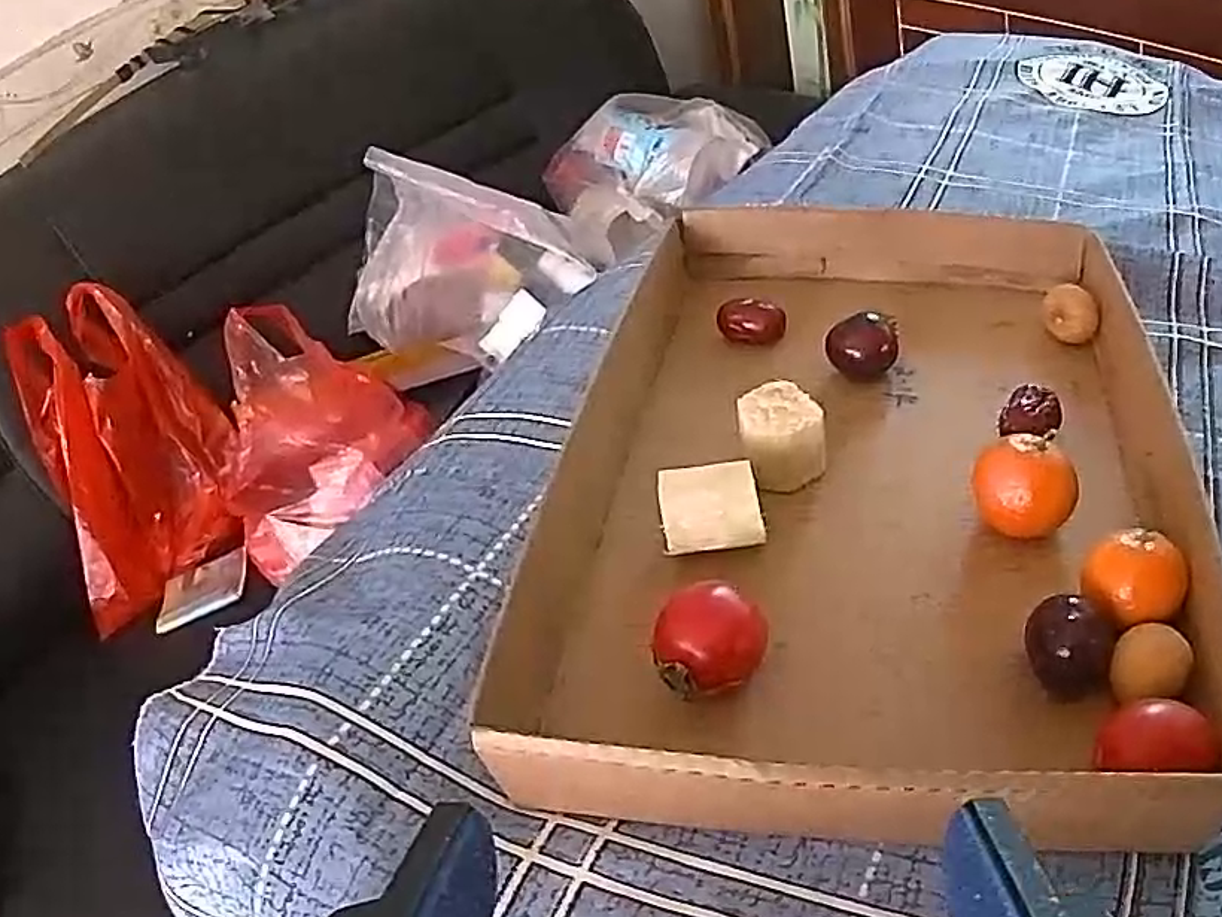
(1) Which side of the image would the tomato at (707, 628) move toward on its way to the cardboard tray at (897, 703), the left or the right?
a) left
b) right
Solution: b
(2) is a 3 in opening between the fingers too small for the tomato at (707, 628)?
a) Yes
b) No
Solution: b
